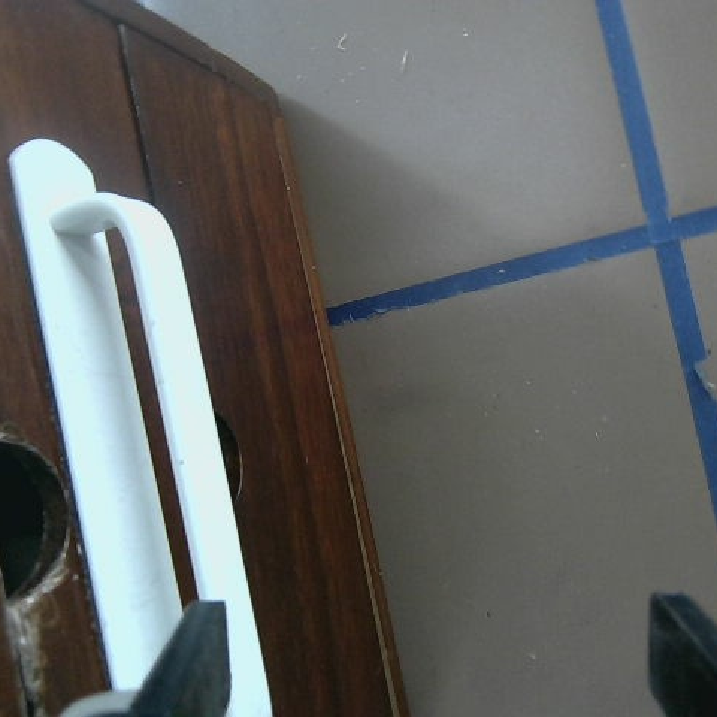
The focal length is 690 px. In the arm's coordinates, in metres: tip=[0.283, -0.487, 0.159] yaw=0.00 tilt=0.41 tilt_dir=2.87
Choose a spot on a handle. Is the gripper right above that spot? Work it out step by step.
Handle: pixel (61, 209)
Going straight down, the gripper lands at: (551, 491)
Offset right in the picture ≈ -0.107 m
Offset up in the picture ≈ 0.104 m
Picture right, in the arm's axes = (cos(yaw), sin(yaw)) = (cos(0.00), sin(0.00)) = (1.000, 0.000)
Picture up, in the arm's axes = (-sin(yaw), cos(yaw)) = (0.000, 1.000)
Move = offset right × picture right + offset up × picture up = -0.107 × (1.000, 0.000) + 0.104 × (0.000, 1.000) = (-0.107, 0.104) m
New position = tip + move = (0.283, -0.487) + (-0.107, 0.104) = (0.176, -0.383) m
Distance to move = √((-0.107)² + 0.104²) = 0.149 m
Lined up (within 0.02 m)? 0.149 ≥ 0.02, so no
